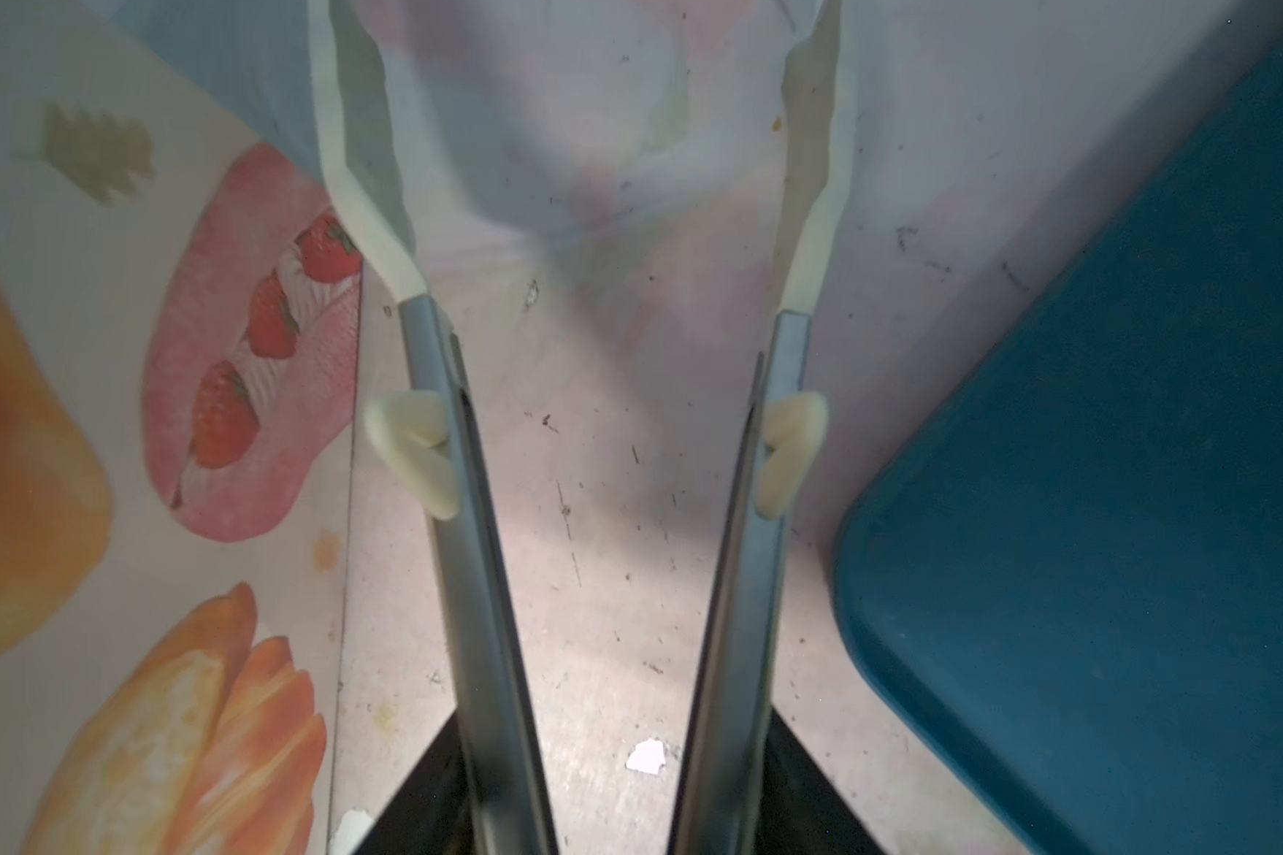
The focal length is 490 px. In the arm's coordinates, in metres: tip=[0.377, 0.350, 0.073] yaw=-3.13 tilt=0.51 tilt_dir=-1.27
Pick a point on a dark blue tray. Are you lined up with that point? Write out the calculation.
Dark blue tray: at (1068, 542)
Spot straight below the gripper: (629, 620)
Gap right in the image ≈ 0.116 m
Gap up in the image ≈ 0.026 m
Image right, in the arm's axes = (cos(yaw), sin(yaw)) = (cos(-3.13), sin(-3.13)) = (-1.000, -0.012)
Image up, in the arm's axes = (-sin(yaw), cos(yaw)) = (0.012, -1.000)
Move = gap right × image right + gap up × image up = 0.116 × (-1.000, -0.012) + 0.026 × (0.012, -1.000) = (-0.116, -0.027) m
Target = tip + move = (0.377, 0.350) + (-0.116, -0.027) = (0.261, 0.323) m
Length of the move = √((-0.116)² + (-0.027)²) = 0.119 m
Lined up (within 0.02 m)? 0.119 ≥ 0.02, so no
